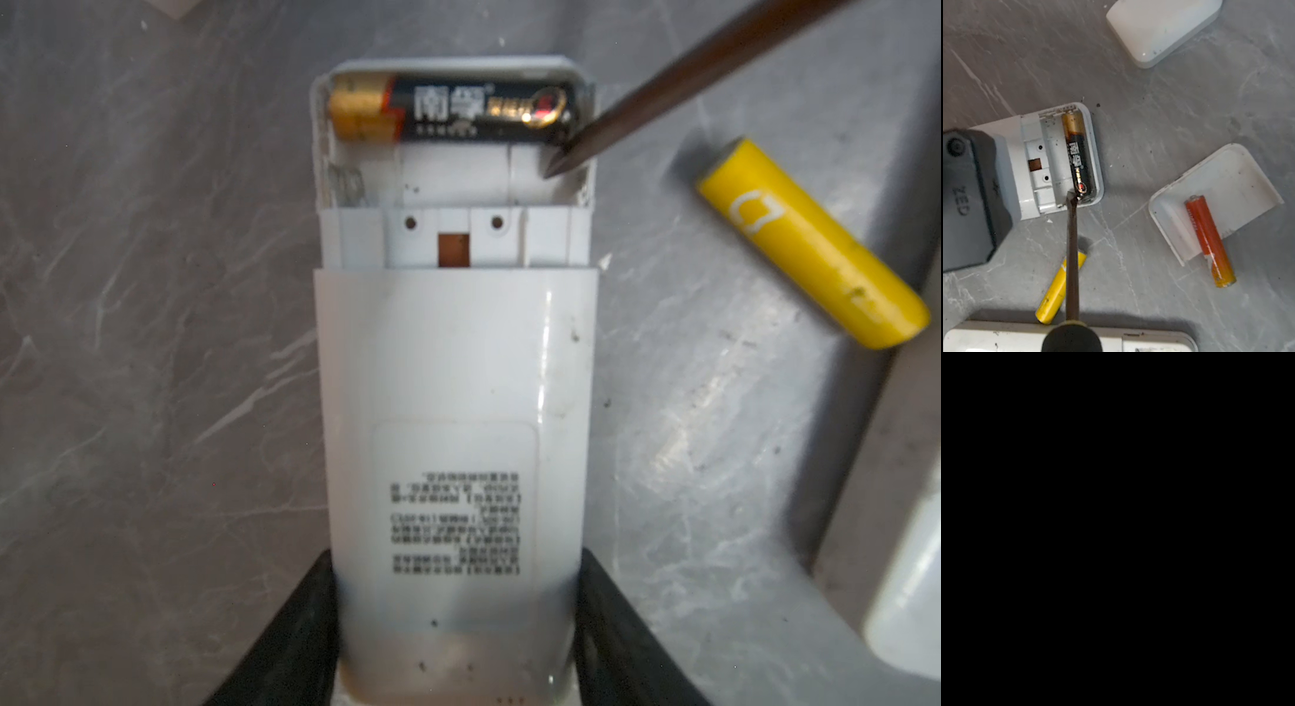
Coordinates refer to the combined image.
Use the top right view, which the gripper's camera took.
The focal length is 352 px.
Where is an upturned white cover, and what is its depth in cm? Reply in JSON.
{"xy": [1241, 181], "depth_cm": 17.9}
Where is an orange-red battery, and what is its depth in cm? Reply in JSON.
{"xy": [1209, 241], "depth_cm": 17.4}
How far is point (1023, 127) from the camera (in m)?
0.193
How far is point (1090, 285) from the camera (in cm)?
19.7
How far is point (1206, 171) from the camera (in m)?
0.182
